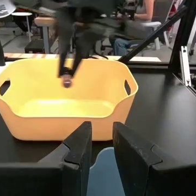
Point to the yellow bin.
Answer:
(36, 117)

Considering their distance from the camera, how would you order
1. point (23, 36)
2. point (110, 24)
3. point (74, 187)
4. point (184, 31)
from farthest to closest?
point (23, 36)
point (184, 31)
point (110, 24)
point (74, 187)

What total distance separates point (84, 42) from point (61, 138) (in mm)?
206

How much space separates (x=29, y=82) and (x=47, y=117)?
19.1 cm

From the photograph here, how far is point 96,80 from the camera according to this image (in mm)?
502

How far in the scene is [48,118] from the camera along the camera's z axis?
33.1 centimetres

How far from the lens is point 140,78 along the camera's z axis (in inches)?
26.92

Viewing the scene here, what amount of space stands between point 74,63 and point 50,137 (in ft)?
0.584

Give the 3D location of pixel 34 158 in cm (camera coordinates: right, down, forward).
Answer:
(-12.4, 11.8, 33.3)

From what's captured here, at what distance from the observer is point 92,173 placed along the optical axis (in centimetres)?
22.4

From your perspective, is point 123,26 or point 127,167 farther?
point 123,26

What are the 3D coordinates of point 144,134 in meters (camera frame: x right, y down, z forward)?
(0.106, 0.083, 0.411)

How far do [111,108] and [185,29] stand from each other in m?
0.404

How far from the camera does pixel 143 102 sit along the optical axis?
0.541 m

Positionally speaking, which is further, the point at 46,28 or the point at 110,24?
the point at 46,28

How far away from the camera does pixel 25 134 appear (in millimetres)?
362

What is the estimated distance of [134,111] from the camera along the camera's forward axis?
0.490 metres

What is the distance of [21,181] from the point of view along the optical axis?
3.3cm
